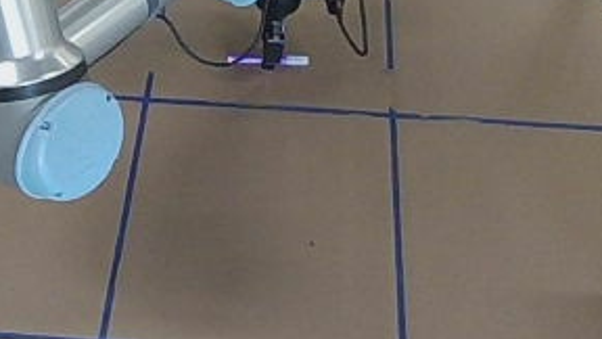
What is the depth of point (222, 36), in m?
1.335
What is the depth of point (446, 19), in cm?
135.8
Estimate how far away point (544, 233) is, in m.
1.117
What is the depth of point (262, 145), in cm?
120.3
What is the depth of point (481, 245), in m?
1.107
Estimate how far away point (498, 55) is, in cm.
130.9
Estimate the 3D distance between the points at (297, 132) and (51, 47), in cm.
57.5
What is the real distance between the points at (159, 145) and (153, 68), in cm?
16.1
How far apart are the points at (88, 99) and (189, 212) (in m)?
0.445
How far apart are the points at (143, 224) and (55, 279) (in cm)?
14.4
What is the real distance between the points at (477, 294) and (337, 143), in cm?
30.5
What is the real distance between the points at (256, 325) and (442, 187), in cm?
35.5
